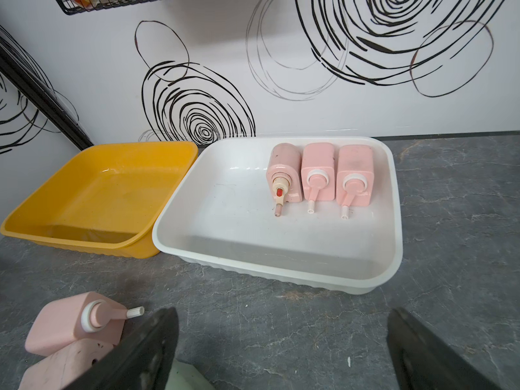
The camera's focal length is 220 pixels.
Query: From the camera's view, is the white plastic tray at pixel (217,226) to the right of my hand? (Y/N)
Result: N
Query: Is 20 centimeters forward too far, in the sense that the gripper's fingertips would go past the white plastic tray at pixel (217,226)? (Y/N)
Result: N
